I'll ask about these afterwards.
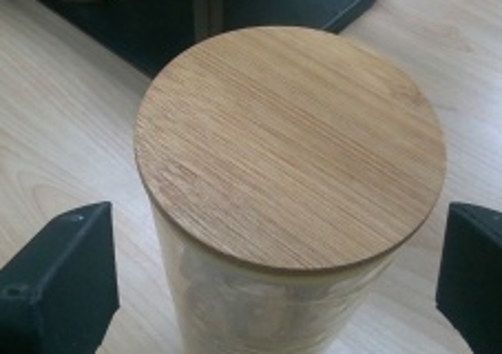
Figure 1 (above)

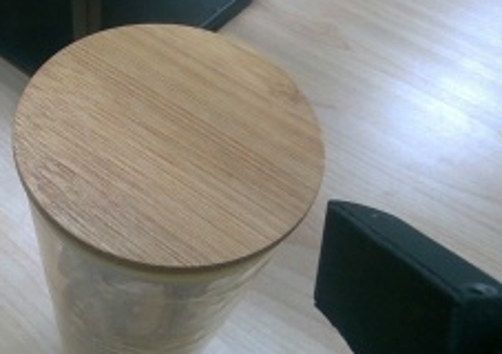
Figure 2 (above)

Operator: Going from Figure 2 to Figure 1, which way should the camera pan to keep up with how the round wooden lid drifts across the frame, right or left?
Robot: Right.
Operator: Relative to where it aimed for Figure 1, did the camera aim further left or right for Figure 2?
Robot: Right.
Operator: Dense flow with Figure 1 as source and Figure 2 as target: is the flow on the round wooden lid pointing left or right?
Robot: Left.
